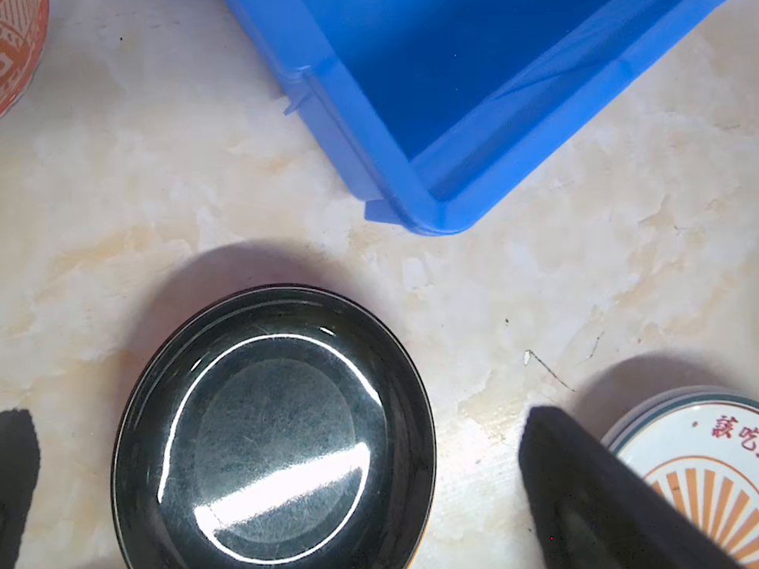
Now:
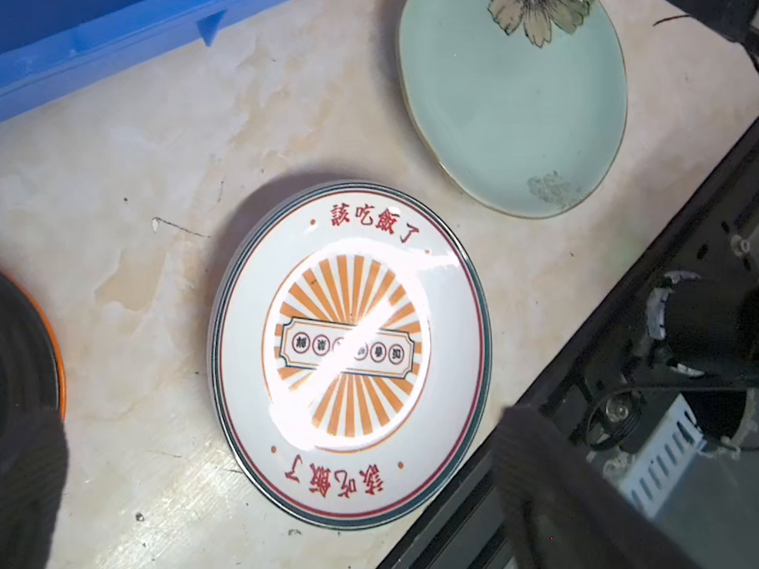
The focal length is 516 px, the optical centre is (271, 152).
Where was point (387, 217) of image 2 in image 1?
out of view
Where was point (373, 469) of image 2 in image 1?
out of view
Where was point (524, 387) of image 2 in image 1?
out of view
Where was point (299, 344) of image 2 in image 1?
hidden
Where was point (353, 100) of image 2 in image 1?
[747, 298]
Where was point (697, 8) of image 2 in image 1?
out of view
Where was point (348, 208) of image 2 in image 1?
[735, 424]
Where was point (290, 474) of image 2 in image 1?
out of view
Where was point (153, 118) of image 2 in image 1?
[550, 249]
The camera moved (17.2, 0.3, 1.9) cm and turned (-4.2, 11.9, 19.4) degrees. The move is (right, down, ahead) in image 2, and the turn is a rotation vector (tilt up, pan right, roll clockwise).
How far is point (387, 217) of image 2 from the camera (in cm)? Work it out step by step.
Same point in image 1: out of view, so can't triangulate
Depth by eye ~ 33.1 cm
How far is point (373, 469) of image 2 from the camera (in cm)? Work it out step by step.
Same point in image 1: out of view, so can't triangulate
Depth by eye ~ 30.8 cm
